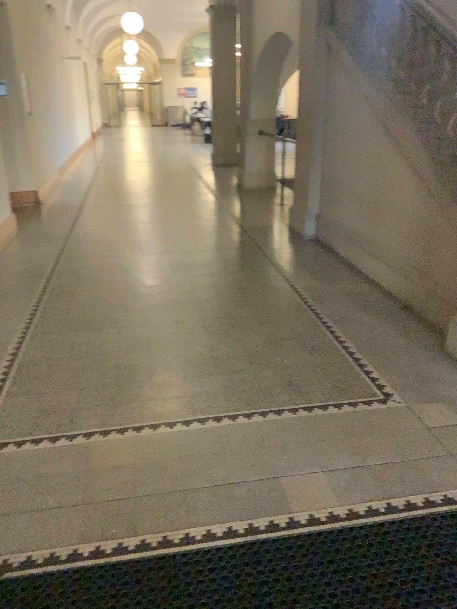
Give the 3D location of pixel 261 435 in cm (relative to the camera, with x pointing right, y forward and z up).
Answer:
(16, 243, -66)

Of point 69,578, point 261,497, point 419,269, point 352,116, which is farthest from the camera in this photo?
point 352,116

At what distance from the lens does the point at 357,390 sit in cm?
280

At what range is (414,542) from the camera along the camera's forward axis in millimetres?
1844

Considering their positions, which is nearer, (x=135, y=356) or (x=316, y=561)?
(x=316, y=561)

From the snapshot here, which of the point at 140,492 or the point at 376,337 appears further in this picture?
the point at 376,337

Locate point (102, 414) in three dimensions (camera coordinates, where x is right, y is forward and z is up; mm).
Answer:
(-644, 2609, -598)

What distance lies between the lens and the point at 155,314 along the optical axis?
379 cm

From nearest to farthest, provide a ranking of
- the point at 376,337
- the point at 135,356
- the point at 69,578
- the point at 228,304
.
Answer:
the point at 69,578 < the point at 135,356 < the point at 376,337 < the point at 228,304

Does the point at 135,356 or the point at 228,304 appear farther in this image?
the point at 228,304

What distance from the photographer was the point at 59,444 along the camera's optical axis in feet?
7.78

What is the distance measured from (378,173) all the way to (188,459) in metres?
2.92

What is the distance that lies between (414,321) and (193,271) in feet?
6.61

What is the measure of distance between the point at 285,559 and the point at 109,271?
3394mm

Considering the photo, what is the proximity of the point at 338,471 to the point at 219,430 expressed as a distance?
599mm

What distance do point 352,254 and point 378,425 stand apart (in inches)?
99.6

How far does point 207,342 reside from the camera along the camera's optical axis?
3.35 meters

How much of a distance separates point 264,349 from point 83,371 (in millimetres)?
1123

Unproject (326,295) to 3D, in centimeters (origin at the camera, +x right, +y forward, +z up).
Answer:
(80, 412, 2)

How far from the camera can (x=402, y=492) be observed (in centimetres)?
207

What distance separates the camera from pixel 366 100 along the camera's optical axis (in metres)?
4.28

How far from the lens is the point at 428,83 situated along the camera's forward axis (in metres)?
3.57

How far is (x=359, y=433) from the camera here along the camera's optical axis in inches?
95.9
